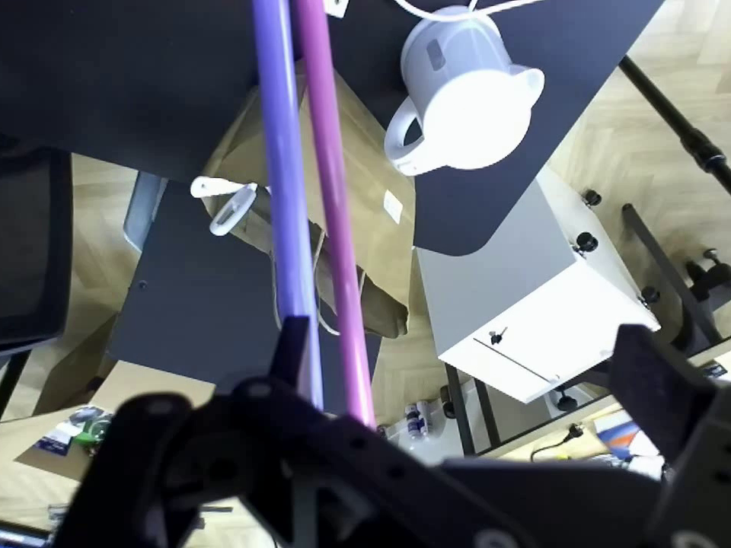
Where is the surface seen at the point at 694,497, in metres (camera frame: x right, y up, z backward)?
(0.046, -0.031, -0.079)

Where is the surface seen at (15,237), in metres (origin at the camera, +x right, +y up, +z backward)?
(-0.528, 0.055, -0.837)

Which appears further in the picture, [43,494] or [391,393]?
[43,494]

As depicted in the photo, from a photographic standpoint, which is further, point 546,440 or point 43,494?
point 43,494

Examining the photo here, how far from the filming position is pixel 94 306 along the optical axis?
2.112 metres

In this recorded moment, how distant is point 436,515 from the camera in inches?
2.90

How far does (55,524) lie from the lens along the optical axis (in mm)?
3237

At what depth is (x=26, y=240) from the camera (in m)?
0.837

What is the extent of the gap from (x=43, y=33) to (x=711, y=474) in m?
0.838

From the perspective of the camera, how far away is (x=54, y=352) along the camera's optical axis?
2.272 m

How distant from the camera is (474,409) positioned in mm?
2292

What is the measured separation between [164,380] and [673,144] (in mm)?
1846

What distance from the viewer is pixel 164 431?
99 millimetres

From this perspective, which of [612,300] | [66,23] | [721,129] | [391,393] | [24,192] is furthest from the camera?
[391,393]

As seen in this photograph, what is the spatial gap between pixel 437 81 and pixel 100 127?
49.2cm

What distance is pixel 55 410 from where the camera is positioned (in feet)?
6.733

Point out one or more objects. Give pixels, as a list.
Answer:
- purple hanger [285, 190]

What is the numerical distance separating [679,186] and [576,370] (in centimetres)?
77.7
